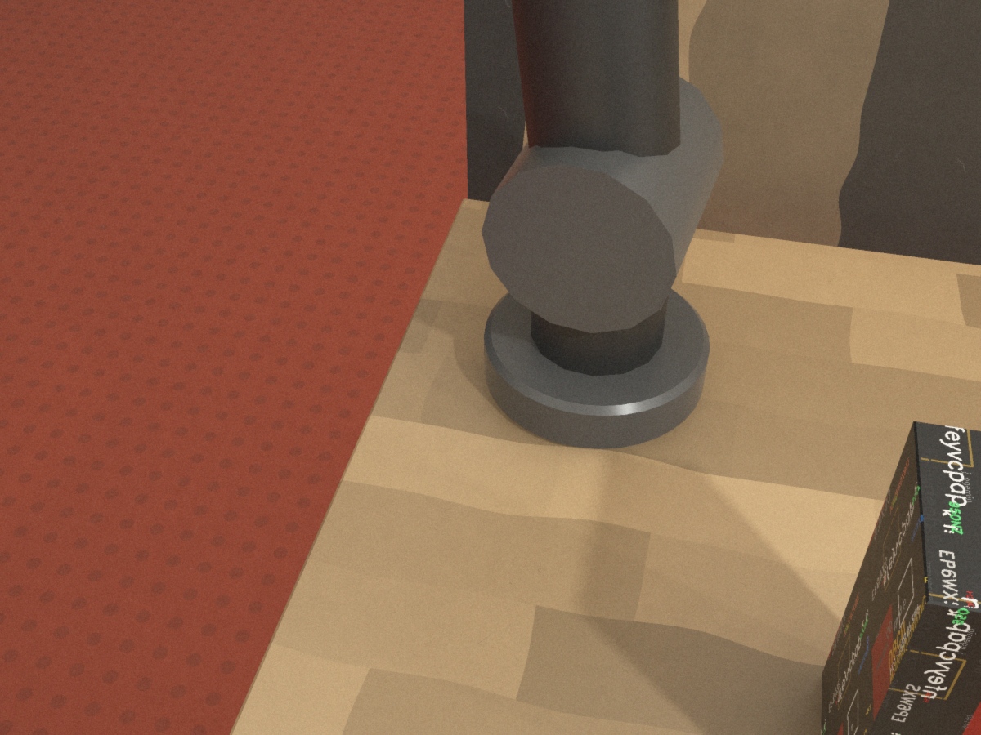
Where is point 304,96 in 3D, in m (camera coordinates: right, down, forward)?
(-0.442, -0.644, 2.671)

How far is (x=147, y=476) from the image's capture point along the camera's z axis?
5.880ft

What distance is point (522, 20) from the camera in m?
0.528

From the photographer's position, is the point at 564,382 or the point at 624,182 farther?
the point at 564,382

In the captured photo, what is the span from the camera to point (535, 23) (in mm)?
520

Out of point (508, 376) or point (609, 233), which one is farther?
point (508, 376)

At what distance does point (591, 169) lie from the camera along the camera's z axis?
536mm

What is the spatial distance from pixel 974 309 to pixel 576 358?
0.292 m

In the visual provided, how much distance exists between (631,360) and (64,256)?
72.23 inches

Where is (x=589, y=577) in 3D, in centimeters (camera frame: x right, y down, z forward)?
(5.1, 11.0, 58.7)

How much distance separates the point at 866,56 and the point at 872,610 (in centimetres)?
44.6

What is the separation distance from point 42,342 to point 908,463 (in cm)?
187.7

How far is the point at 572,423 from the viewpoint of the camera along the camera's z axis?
2.091 feet

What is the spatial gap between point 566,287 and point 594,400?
0.255 feet

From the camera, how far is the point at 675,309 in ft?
2.269

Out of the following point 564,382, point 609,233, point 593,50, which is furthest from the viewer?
point 564,382

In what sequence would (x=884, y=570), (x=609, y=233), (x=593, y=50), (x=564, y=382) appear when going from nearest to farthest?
(x=884, y=570) < (x=593, y=50) < (x=609, y=233) < (x=564, y=382)

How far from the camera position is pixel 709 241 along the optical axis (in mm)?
801

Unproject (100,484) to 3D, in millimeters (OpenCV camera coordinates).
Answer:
(-617, 186, 1780)

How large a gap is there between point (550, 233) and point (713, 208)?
1.080 feet

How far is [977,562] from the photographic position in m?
0.375

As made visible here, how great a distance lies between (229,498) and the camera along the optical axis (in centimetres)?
175.8
